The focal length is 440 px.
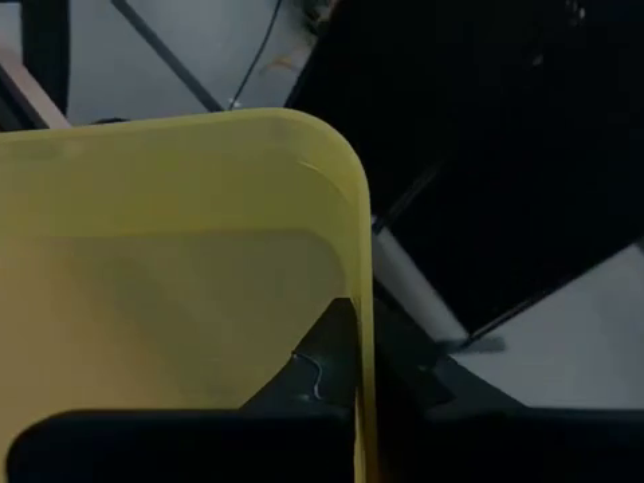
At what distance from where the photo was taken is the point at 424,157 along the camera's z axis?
142.2cm

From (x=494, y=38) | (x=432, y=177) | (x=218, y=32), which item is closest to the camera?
(x=494, y=38)

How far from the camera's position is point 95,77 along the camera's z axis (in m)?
1.476

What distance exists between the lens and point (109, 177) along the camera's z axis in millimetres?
151

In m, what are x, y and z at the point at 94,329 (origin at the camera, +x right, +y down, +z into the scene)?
(-0.088, 0.034, 0.165)

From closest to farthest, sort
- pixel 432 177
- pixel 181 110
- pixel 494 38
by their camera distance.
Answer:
1. pixel 494 38
2. pixel 432 177
3. pixel 181 110

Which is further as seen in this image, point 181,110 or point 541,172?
point 181,110

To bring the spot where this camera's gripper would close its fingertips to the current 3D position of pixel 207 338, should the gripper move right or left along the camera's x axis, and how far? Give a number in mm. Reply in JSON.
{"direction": "left", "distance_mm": 50}

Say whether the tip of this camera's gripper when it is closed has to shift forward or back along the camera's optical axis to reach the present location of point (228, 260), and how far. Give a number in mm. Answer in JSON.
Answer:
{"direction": "forward", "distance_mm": 57}

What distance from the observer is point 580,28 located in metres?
1.045

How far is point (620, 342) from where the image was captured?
2.036 m

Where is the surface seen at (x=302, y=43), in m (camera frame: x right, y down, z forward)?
(-0.107, -1.065, 2.341)

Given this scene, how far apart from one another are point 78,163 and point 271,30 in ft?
7.841

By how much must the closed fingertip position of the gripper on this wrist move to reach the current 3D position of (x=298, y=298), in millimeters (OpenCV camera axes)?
(-17, 2, 51)

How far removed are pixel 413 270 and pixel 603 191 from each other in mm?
689

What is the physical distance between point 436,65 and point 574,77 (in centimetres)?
36.0

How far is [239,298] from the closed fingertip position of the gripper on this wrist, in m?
0.066

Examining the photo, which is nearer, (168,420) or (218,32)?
(168,420)

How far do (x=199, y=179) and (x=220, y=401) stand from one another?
7.9 cm

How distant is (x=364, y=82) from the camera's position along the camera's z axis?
4.516ft

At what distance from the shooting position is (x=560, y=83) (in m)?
1.107

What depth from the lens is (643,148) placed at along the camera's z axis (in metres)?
1.013

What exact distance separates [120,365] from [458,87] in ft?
4.257

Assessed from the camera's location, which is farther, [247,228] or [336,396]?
[247,228]

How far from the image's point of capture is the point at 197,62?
5.908 ft

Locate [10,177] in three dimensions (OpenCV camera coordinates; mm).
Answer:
(-113, -23, 153)

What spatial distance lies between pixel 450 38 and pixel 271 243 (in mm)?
1249
